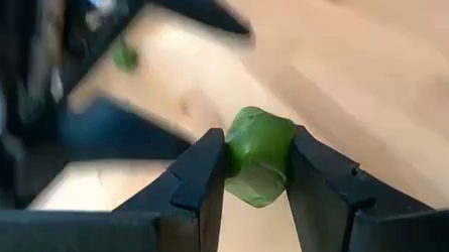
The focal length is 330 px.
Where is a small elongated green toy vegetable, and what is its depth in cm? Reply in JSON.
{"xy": [259, 135], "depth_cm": 9.2}
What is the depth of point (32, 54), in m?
0.132
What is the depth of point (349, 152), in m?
0.213
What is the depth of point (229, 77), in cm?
31.7
